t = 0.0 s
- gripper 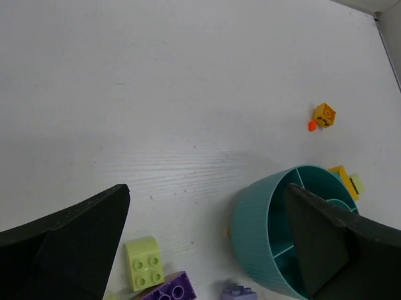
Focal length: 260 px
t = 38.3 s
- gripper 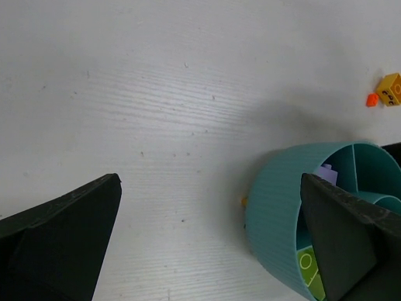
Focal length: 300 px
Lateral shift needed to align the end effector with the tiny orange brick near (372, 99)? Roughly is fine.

Lining my fingers up with the tiny orange brick near (372, 99) takes a sideways move of 8 inches right.

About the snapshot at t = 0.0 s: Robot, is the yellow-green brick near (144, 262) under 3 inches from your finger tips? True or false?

False

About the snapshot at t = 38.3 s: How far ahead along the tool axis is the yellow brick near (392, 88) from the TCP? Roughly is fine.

The approach-axis offset between the TCP and the yellow brick near (392, 88) is 9 inches.

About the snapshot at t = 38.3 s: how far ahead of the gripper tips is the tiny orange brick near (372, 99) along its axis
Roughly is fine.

The forward distance from the fingertips along the tool axis to the tiny orange brick near (372, 99) is 9 inches.

